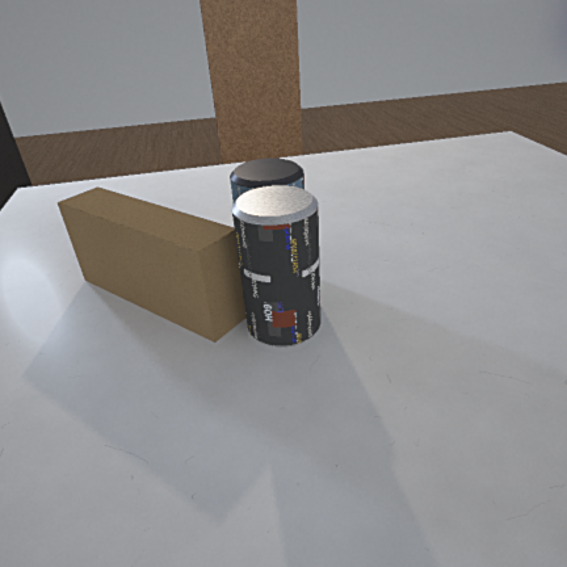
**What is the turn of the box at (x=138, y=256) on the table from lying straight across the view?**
Roughly 37°.

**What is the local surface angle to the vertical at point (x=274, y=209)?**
Roughly 89°.

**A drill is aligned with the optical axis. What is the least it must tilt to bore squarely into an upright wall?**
Roughly 33°.

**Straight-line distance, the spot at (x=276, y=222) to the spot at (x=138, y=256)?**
Roughly 6 in.

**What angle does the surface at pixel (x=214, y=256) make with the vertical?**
Roughly 0°.

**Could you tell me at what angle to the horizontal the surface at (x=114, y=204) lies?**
Roughly 0°.

